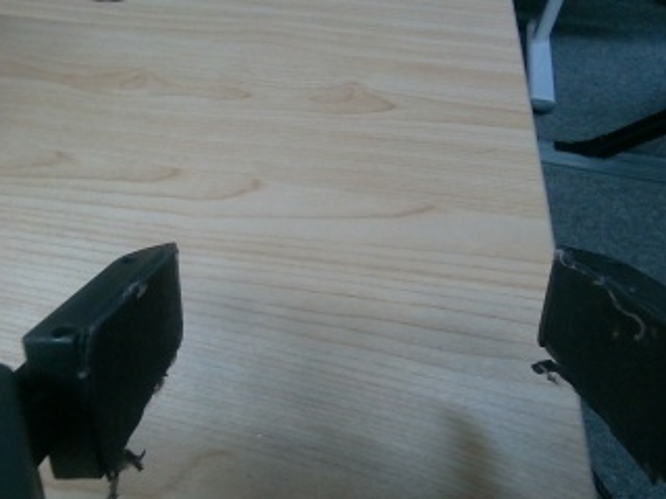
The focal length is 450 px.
Along the optical axis, the grey floor at (631, 80) lies beyond the spot at (130, 48) by 107.9 centimeters.
The depth of the spot at (479, 348) is 13.5 centimeters.
Seen from the camera, the spot at (469, 132) lies at a depth of 20.1 centimeters.
